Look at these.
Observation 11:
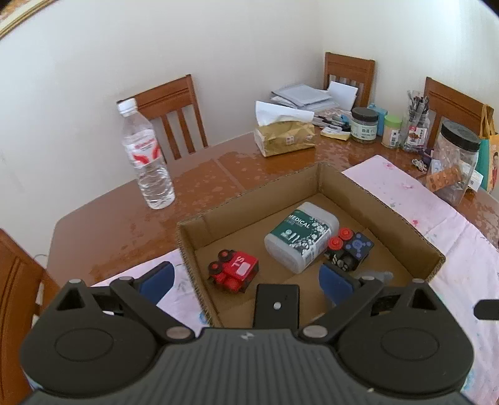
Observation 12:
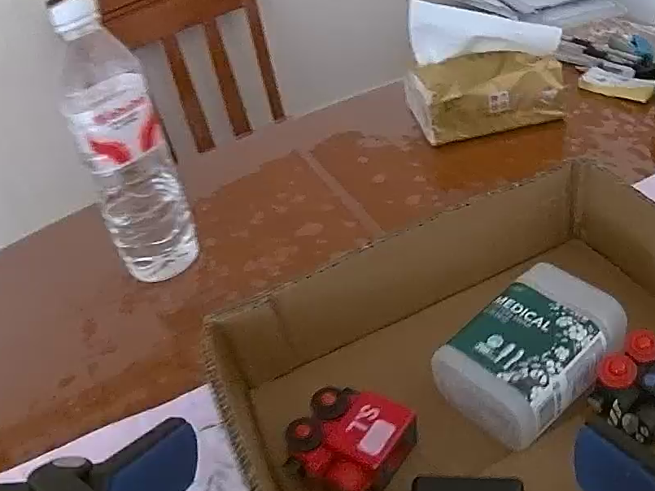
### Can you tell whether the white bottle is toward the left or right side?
left

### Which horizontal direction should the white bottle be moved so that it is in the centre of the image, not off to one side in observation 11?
right

